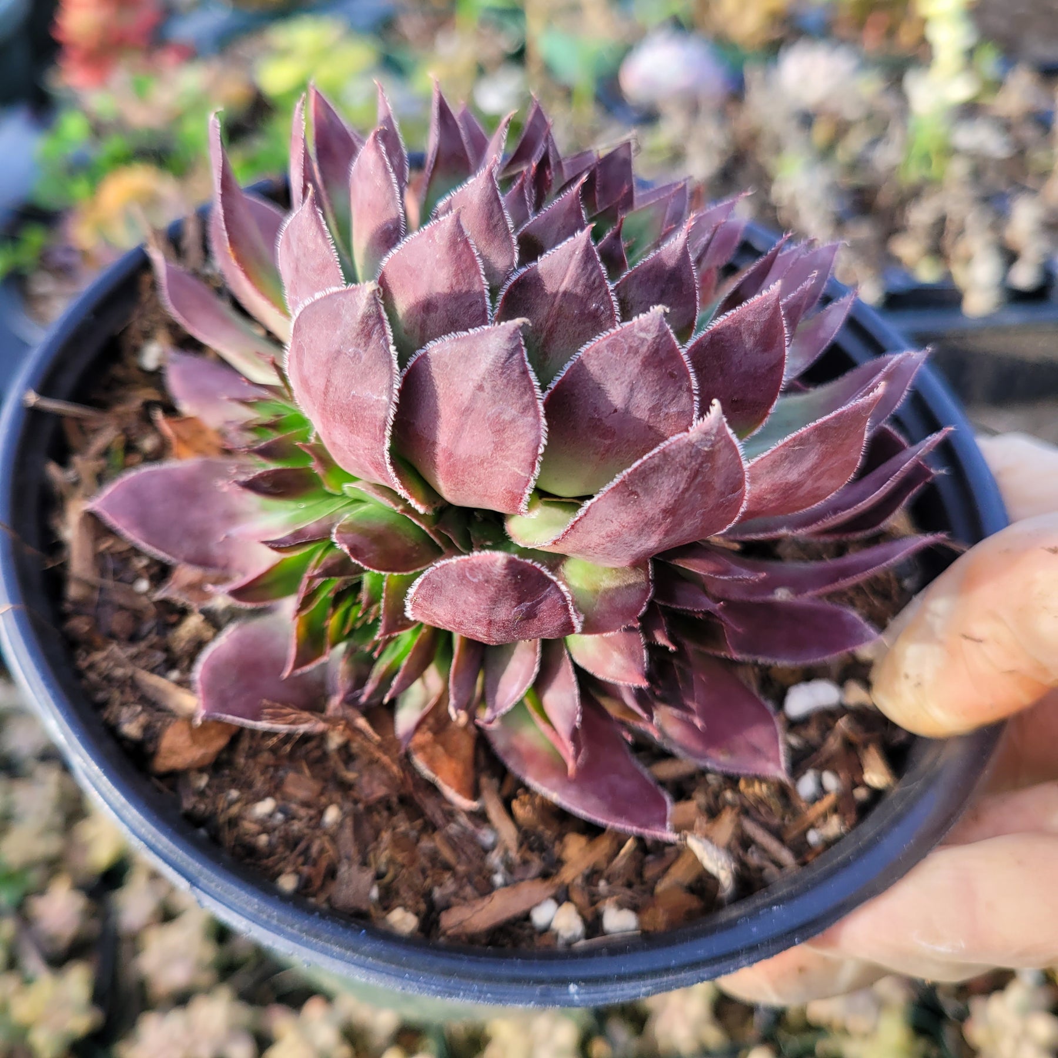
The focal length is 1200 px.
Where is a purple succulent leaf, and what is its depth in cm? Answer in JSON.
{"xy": [816, 572], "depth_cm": 18.4}
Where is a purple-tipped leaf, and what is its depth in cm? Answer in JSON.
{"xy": [662, 498], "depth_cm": 14.5}
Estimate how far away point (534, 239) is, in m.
0.163
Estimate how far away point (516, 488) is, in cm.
15.2
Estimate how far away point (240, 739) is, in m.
0.197
